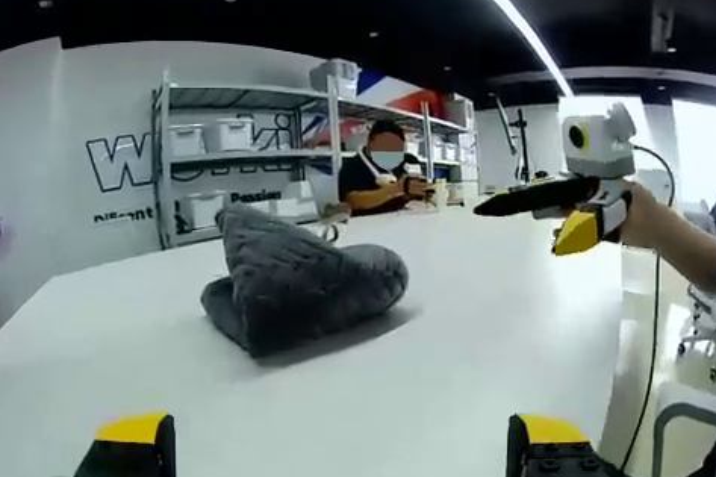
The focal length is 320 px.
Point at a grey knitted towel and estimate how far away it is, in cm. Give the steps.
Location: (301, 293)
Endpoints: (281, 351), (316, 235)
Apparent span = √((316 − 281)² + (351 − 235)²) = 121 px
True span ≈ 10.7 cm
Distance from the camera = focal length × true span ÷ apparent span = 320 × 10.7 ÷ 121 = 28.3 cm
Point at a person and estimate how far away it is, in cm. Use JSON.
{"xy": [385, 171], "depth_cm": 179.4}
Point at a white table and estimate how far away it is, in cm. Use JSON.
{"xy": [332, 423], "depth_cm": 17.6}
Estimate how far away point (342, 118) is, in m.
3.73
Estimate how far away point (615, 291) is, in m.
0.32
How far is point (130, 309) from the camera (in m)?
0.40
